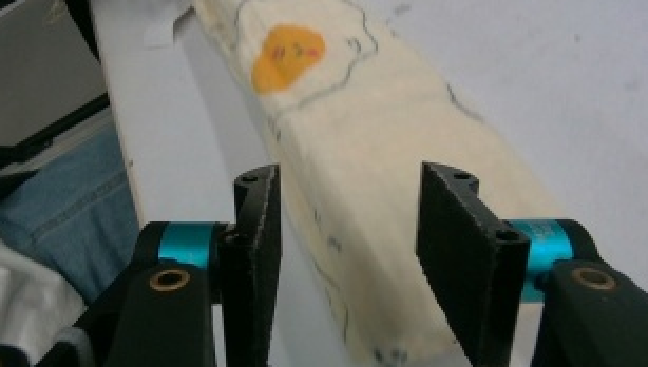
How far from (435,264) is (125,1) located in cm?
35.3

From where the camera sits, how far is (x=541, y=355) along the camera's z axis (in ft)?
0.242

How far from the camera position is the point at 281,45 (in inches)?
8.61

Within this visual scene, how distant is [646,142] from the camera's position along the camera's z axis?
155 millimetres

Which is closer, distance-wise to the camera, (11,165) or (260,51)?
(260,51)

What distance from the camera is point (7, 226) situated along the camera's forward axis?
358 millimetres

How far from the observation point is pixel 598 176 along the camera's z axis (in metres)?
0.154

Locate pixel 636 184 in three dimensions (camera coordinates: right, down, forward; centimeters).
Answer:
(9.8, 0.0, 14.8)

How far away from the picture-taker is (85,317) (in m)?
0.066

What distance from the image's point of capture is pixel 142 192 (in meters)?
0.222

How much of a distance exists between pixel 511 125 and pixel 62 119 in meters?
1.625

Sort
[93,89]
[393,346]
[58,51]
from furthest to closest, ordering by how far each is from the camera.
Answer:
1. [58,51]
2. [93,89]
3. [393,346]

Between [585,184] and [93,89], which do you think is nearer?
[585,184]

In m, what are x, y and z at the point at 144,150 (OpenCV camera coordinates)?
(-0.096, -0.017, 0.239)

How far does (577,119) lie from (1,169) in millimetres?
1624

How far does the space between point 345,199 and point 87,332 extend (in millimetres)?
109

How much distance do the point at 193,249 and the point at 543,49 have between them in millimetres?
171

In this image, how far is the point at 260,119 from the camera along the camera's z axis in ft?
0.725

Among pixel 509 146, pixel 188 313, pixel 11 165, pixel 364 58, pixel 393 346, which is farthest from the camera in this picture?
pixel 11 165

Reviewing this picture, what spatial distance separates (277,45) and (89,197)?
0.227 m

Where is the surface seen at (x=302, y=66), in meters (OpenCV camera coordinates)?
(-0.010, -0.053, 0.208)

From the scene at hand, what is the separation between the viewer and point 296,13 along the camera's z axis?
0.233 meters

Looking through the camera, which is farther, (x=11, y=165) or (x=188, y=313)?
(x=11, y=165)
